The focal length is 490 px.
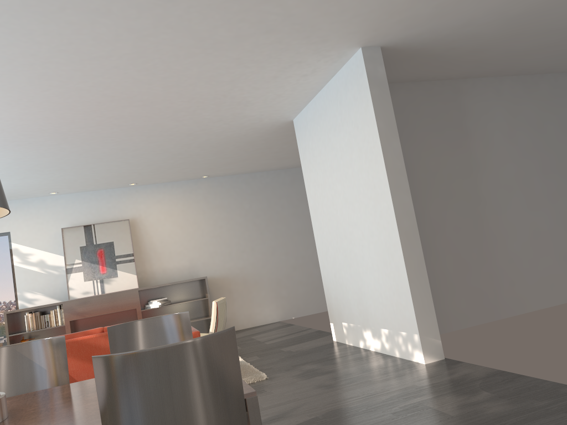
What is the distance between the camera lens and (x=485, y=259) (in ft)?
20.3

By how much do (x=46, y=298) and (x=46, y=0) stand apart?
6952mm

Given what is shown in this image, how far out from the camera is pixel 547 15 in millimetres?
4970

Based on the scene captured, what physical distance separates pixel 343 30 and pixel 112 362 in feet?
12.4

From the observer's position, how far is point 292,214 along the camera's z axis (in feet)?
34.5

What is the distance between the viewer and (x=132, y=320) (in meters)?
8.65

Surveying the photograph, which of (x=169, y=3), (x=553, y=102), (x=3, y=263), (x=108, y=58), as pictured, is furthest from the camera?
(x=3, y=263)

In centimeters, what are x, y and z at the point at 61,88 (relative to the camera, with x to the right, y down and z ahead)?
(-212, -114, 468)

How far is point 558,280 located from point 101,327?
5.65 meters

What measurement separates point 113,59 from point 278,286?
6.75m

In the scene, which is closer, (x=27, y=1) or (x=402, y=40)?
(x=27, y=1)

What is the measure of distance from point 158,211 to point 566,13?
7.44m

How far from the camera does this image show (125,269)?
9101 mm

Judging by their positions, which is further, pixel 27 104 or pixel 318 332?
pixel 318 332

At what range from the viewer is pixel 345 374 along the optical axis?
4743mm

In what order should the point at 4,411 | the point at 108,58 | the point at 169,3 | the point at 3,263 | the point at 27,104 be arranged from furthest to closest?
the point at 3,263, the point at 27,104, the point at 108,58, the point at 169,3, the point at 4,411

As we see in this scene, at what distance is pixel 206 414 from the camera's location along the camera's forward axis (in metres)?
1.57

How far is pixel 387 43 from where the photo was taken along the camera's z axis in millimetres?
4956

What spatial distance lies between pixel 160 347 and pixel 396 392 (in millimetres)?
2879

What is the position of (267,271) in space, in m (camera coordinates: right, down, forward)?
(-0.33, 1.32, 10.18)

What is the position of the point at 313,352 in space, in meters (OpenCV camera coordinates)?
(0.37, 1.80, 6.10)

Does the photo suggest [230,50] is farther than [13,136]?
No

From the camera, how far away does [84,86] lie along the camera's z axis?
471 centimetres
